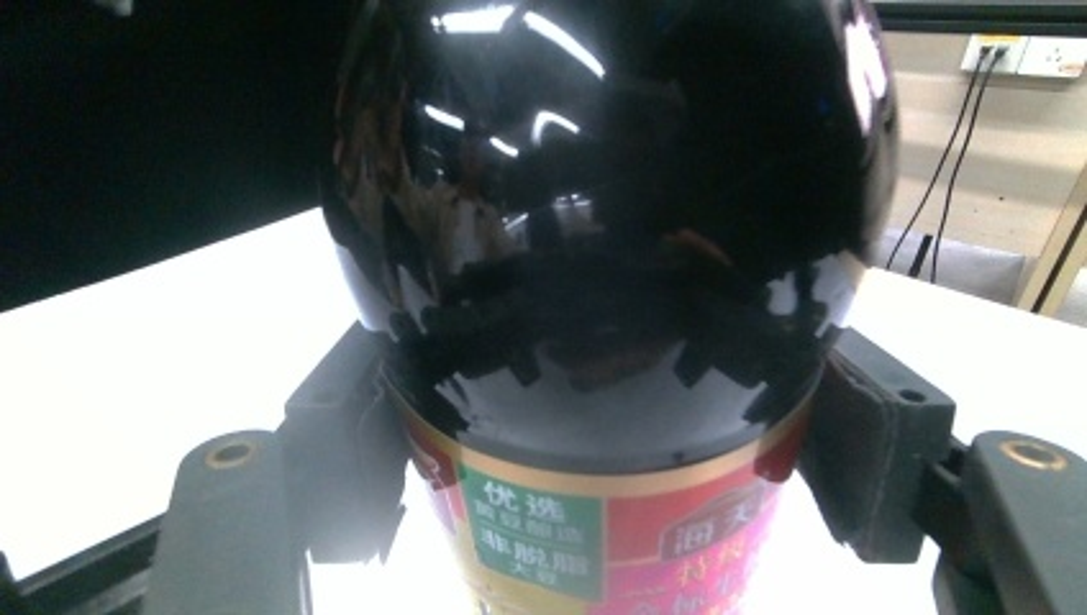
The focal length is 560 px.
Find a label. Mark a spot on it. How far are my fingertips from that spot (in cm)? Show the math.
Where the fingertips would meet: pixel (586, 349), depth ≈ 11.2 cm
Label: pixel (575, 544), depth ≈ 6.7 cm
Forward = object depth - fingertip depth = 6.7 - 11.2 = -4.5 cm
Right of the fingertips ≈ -0.5 cm
Down from the fingertips ≈ 2.0 cm
Distance = sqrt(forward^2 + right^2 + down^2) = sqrt((-4.5)^2 + (-0.5)^2 + 2.0^2) = 4.9 cm
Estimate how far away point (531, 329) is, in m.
0.05
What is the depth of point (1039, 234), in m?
1.11
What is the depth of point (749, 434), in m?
0.06
